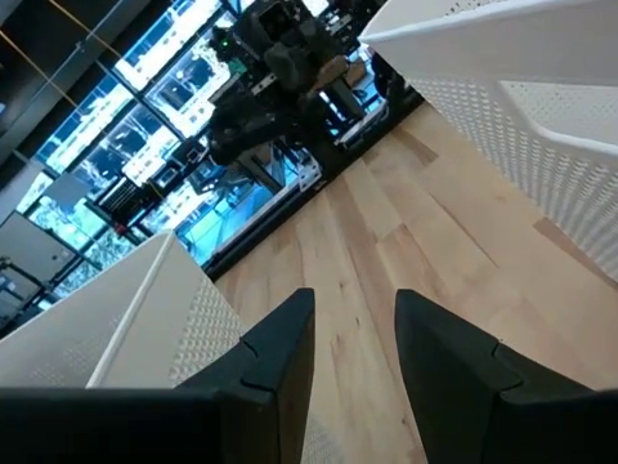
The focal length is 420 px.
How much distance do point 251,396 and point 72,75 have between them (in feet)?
14.310

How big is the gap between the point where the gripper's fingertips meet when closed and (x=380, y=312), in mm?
308

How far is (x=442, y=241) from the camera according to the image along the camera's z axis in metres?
0.410

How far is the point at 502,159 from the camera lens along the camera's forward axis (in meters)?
0.204

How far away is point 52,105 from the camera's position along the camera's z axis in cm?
370.3

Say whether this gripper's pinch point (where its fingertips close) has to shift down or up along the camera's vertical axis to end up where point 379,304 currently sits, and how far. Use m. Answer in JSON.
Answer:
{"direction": "down", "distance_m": 0.053}

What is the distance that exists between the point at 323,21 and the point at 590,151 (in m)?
0.538

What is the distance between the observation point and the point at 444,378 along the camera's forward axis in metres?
0.073

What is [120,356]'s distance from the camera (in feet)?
0.447

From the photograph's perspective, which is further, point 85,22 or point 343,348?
point 85,22

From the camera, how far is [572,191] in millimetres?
167

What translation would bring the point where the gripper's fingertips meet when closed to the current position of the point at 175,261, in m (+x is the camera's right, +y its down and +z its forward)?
(-0.077, -0.006, 0.095)

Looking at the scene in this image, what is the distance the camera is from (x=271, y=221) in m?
0.813

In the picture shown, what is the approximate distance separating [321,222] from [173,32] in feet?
12.004

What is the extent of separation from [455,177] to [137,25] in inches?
154.68

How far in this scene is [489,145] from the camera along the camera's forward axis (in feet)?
0.657

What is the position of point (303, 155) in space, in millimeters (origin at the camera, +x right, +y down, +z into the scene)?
(-11, -159, 869)

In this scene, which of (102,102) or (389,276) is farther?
(102,102)

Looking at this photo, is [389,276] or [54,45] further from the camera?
[54,45]

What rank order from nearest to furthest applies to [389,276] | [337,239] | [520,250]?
1. [520,250]
2. [389,276]
3. [337,239]

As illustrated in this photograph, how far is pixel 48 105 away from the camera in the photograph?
12.136 ft

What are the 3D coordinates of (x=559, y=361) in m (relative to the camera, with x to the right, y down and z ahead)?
(0.153, 0.079, 0.248)

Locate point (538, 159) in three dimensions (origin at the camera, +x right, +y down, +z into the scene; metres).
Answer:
(0.091, -0.029, 0.162)

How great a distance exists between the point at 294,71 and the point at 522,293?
0.413 meters

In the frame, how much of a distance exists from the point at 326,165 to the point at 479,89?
0.614 meters

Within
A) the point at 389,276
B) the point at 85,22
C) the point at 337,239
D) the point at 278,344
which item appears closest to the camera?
the point at 278,344

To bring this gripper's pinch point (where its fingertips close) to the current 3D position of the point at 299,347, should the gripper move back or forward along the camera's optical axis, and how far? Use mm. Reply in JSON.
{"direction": "back", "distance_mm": 36}
